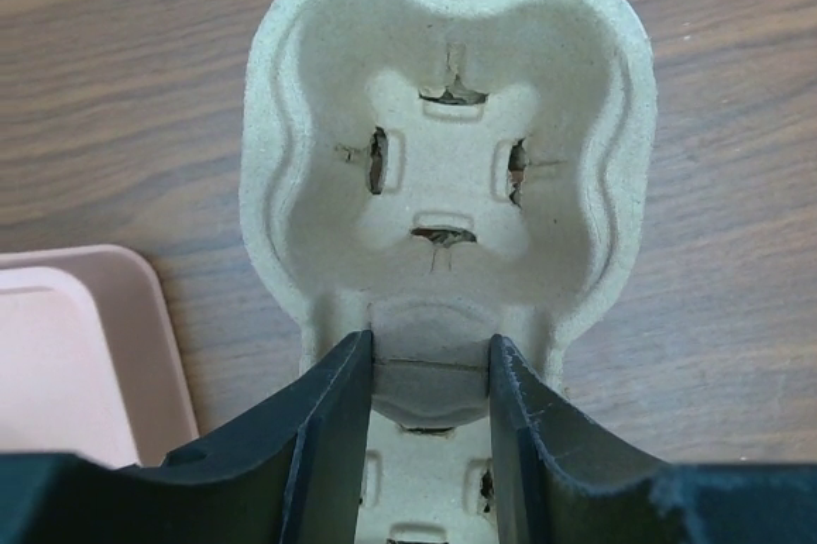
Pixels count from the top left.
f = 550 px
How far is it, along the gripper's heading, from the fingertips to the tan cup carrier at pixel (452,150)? Roughly 6.1 cm ahead of the tips.
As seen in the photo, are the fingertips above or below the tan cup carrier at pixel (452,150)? The fingertips appear below the tan cup carrier at pixel (452,150) in the photo.
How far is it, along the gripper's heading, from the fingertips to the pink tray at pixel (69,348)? Roughly 3.9 cm ahead of the tips.
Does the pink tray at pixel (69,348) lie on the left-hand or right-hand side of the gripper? Pretty sure it's left.
